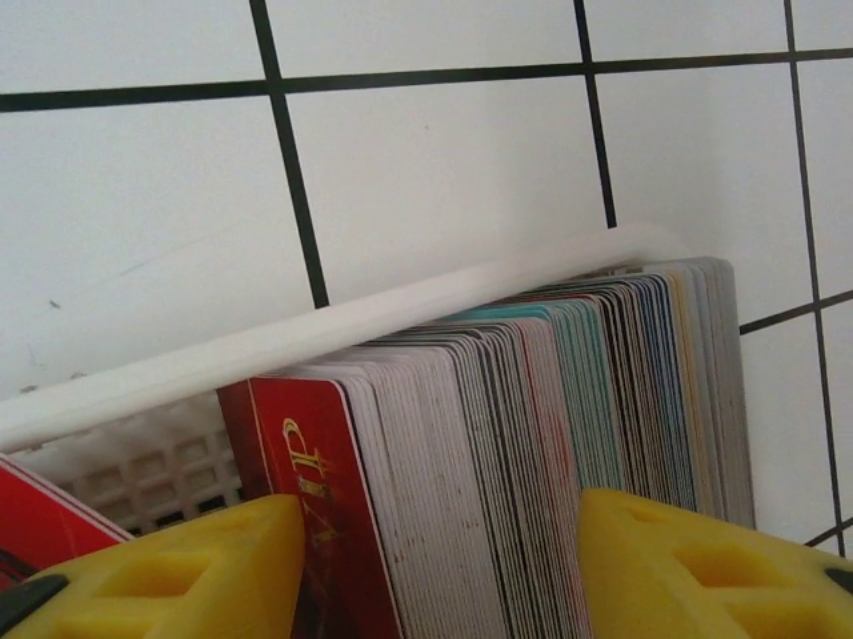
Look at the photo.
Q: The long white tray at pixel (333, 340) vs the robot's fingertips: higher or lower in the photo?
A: higher
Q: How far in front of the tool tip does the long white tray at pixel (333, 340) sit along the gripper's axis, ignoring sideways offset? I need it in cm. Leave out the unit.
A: 5.4
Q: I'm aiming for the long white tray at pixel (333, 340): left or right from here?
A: left
